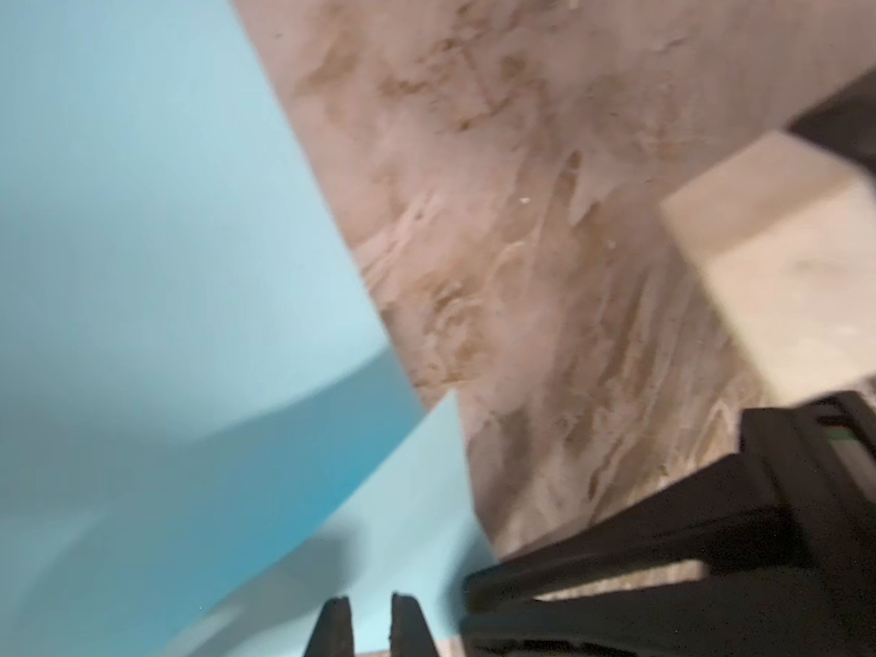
| lateral gap from the jaws to the sheet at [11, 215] (cm; positive means right) | -6.4 |
| the sheet approach-axis distance ahead of gripper (cm) | 3.0 |
| wrist-cam vertical offset from the tool axis to the sheet (cm; use signs: + is down) | -6.5 |
